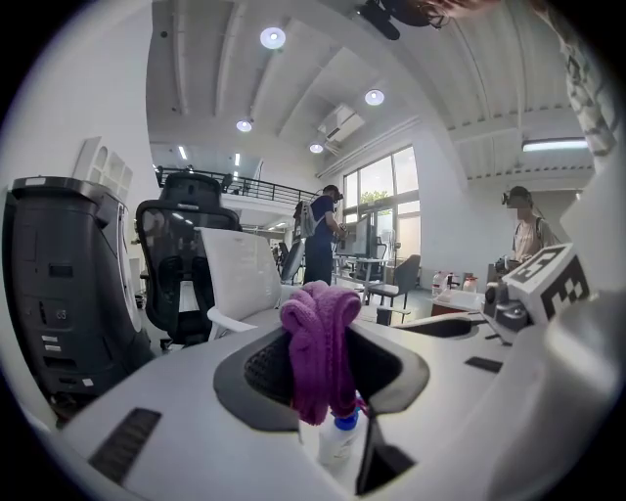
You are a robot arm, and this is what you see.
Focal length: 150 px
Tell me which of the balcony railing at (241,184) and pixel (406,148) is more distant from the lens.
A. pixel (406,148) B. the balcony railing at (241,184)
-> B
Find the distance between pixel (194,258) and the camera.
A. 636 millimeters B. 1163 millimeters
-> A
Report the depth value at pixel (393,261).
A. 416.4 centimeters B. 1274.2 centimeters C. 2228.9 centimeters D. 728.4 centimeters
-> A
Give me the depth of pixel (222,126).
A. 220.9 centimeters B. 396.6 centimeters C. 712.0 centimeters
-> B
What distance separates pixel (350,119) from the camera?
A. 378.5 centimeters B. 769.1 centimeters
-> A
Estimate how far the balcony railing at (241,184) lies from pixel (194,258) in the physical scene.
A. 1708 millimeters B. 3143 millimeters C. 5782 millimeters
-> C
